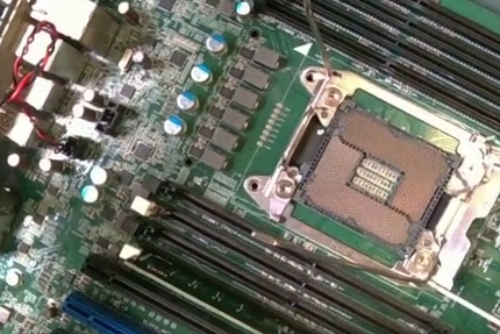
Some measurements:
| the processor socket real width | 3.4 in |
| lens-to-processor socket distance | 8.3 in |
